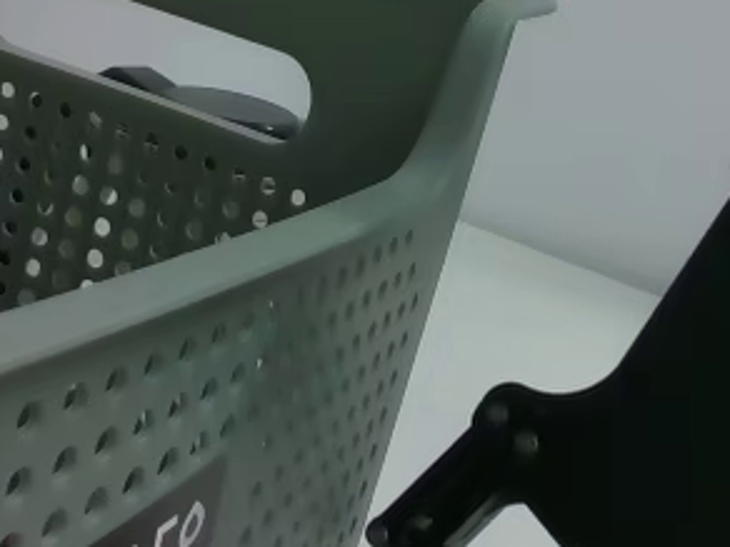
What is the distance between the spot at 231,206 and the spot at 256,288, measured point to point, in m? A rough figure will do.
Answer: 0.19 metres
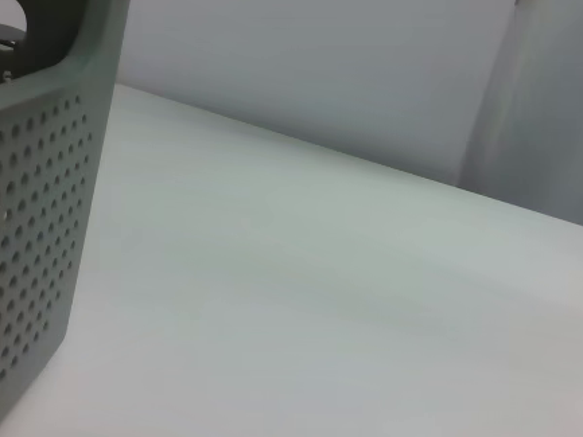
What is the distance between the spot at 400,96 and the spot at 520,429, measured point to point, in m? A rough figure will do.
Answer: 0.46 metres
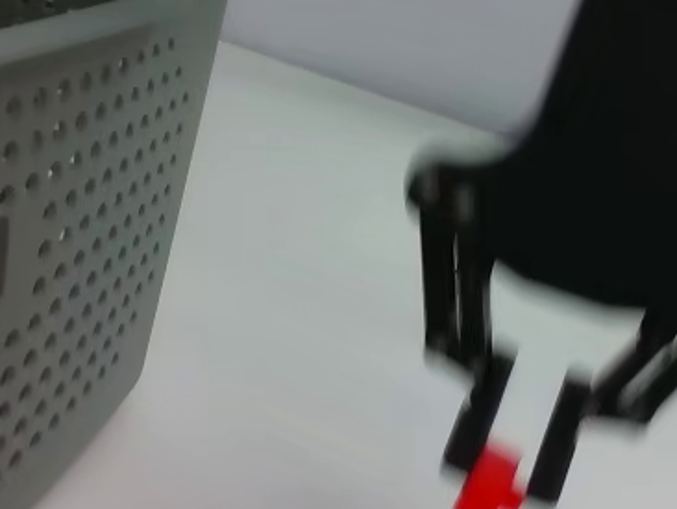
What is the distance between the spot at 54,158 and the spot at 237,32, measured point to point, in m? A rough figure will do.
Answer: 0.64 metres
